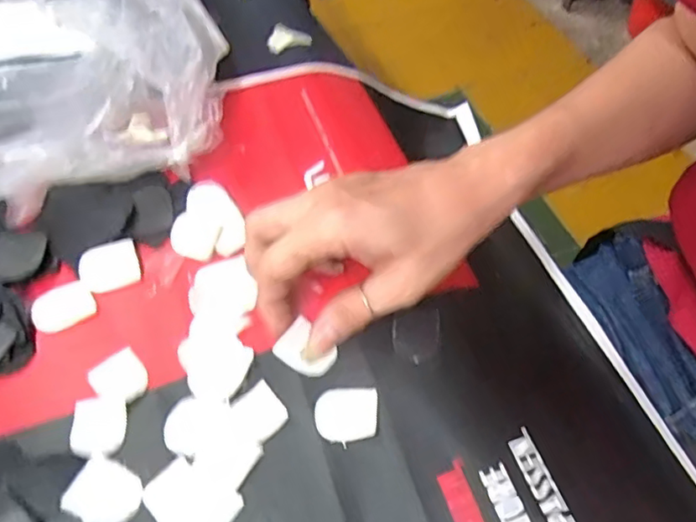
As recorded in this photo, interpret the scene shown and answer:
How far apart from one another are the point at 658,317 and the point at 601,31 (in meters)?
1.69

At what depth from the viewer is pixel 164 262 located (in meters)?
0.36

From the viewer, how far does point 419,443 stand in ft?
0.91

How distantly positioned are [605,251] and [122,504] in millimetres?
360

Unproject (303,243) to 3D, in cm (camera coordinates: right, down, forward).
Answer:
(-2.0, -0.8, 28.7)

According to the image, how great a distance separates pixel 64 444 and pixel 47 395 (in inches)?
1.38

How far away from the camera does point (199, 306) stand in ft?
1.08

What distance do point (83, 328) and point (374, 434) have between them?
169 mm

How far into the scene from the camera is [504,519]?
0.25 metres

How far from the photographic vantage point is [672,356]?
0.36m

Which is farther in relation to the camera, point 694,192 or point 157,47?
point 157,47

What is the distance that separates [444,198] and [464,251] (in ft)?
0.09

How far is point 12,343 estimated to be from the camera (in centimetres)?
32.2

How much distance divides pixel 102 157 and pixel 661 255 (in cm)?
36.0

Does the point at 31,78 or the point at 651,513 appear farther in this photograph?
the point at 31,78

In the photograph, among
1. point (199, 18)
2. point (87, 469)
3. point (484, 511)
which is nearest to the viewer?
point (484, 511)

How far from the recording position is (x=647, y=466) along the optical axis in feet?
1.14

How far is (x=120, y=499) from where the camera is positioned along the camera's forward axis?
10.81 inches

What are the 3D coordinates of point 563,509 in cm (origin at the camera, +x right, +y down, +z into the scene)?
(9.6, 11.0, 25.1)

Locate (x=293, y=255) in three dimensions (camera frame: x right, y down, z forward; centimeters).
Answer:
(-2.5, -0.2, 29.0)

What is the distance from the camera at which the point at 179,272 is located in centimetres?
35.3

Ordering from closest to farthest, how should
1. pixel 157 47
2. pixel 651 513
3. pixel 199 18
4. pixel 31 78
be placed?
pixel 651 513
pixel 31 78
pixel 157 47
pixel 199 18

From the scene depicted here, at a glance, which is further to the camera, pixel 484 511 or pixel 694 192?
pixel 694 192
